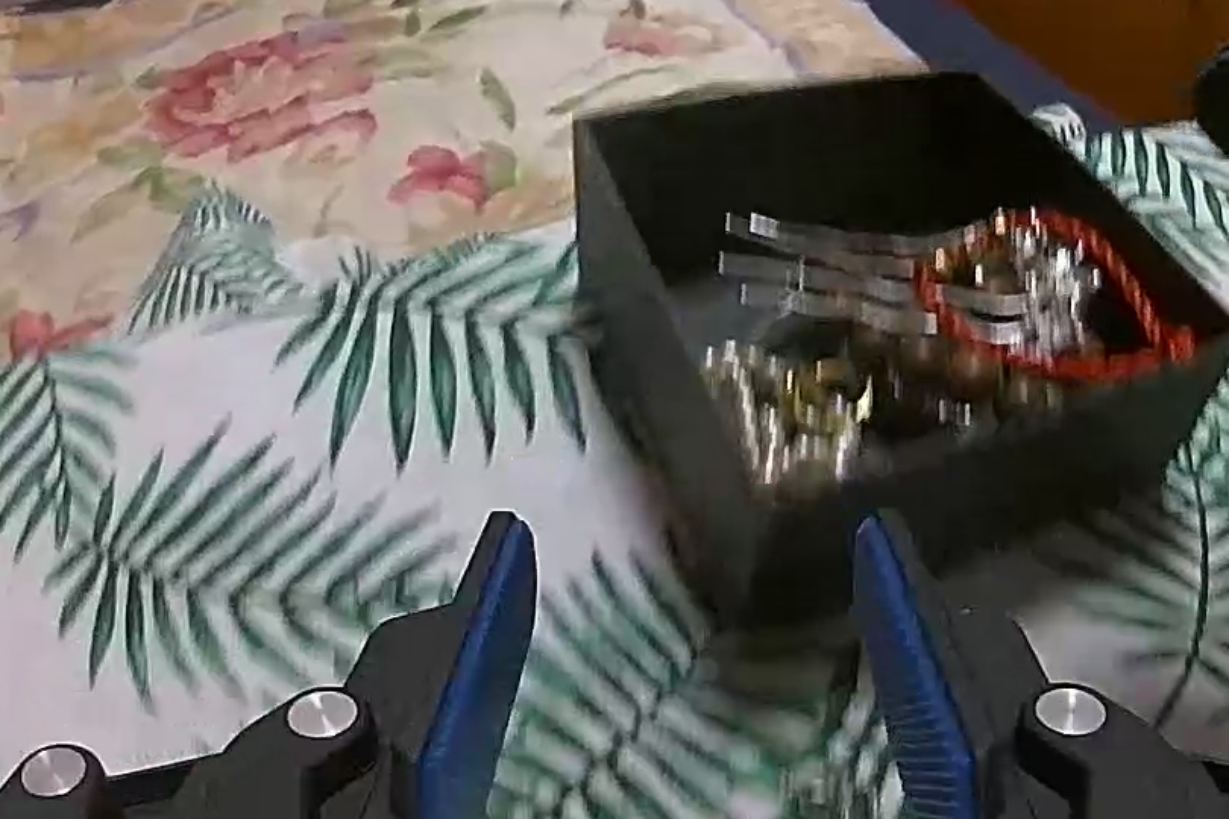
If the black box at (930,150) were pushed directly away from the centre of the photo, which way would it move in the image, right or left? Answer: right
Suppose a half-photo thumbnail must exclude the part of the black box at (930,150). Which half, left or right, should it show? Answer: left
